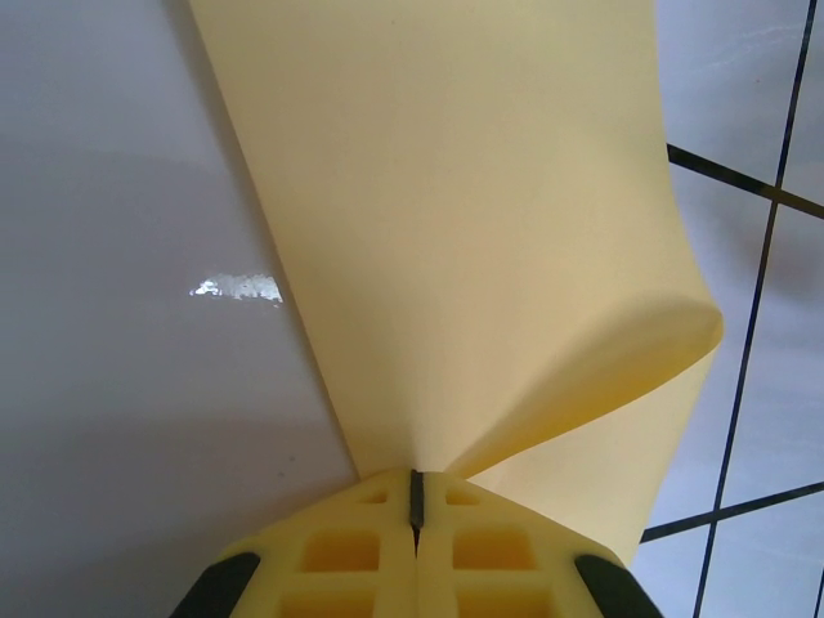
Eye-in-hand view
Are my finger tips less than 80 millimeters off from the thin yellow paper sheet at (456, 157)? Yes.
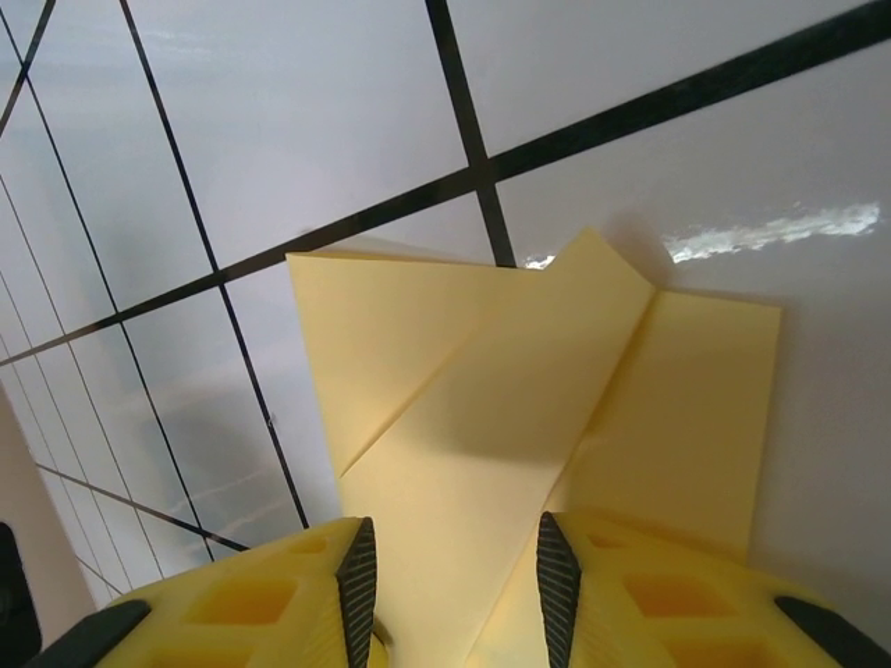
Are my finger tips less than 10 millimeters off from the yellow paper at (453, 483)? No.
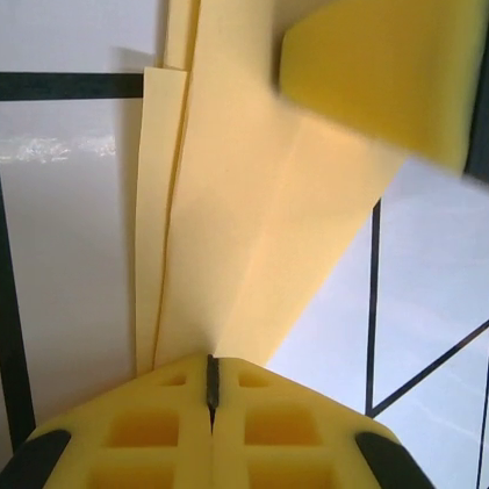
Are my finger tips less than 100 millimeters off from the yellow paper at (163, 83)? Yes.
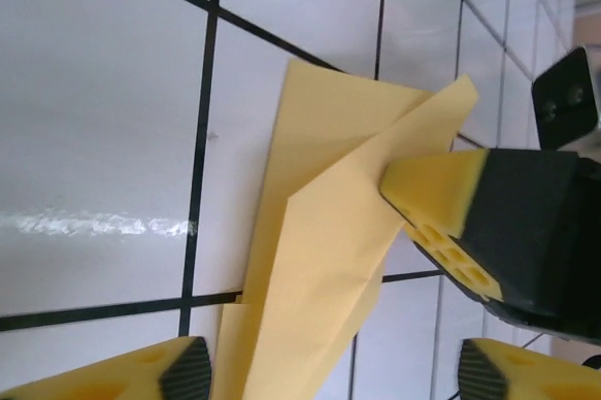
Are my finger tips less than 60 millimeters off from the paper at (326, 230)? No.
